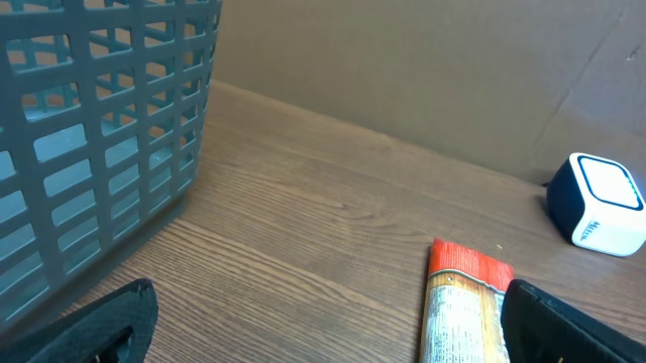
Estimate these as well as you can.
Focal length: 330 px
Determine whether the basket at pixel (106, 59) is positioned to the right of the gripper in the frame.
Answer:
No.
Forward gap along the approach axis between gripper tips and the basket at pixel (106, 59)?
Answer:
Around 4.4 inches.
